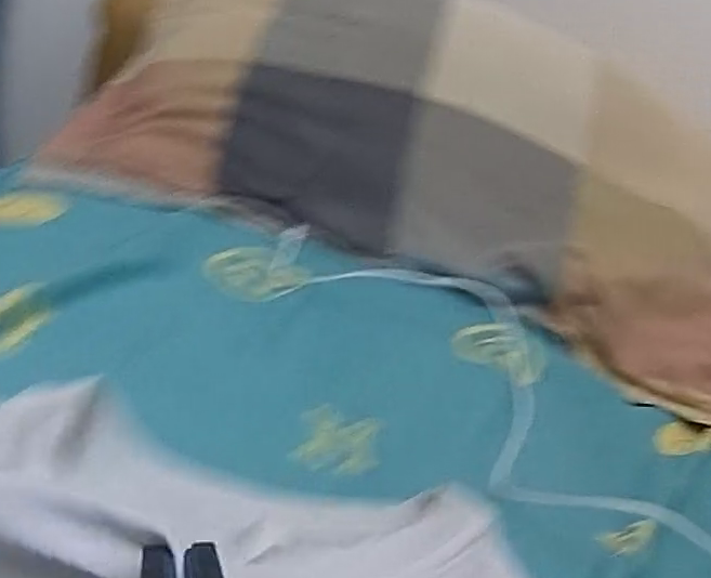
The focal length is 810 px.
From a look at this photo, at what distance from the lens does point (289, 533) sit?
13.75 inches

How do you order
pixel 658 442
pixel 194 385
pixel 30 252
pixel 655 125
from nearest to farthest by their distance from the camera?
pixel 194 385, pixel 30 252, pixel 658 442, pixel 655 125

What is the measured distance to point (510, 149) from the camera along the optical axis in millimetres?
770

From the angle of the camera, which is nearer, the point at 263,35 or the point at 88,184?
the point at 88,184

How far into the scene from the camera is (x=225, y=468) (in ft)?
1.287

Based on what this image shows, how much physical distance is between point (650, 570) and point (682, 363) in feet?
0.991

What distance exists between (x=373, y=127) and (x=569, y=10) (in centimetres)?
39.0

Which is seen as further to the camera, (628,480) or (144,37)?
(144,37)

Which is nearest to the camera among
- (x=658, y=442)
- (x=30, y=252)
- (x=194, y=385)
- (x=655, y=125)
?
(x=194, y=385)

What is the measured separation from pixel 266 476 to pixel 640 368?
428 millimetres

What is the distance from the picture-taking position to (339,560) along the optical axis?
0.339 metres

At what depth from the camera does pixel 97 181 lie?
0.661 m

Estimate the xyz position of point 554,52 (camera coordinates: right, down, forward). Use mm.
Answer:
(225, -257, 838)

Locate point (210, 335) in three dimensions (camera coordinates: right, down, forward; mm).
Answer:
(-91, 29, 501)

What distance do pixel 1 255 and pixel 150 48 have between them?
0.381 meters

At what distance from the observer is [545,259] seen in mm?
729

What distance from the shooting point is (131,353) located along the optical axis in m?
0.455

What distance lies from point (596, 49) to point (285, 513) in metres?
0.812

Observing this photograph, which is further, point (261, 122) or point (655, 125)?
point (655, 125)

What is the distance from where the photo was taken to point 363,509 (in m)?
0.383

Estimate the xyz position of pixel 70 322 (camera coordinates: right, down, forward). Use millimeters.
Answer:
(-170, 18, 461)

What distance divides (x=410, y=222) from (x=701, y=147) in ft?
1.327

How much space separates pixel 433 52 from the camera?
2.608 feet
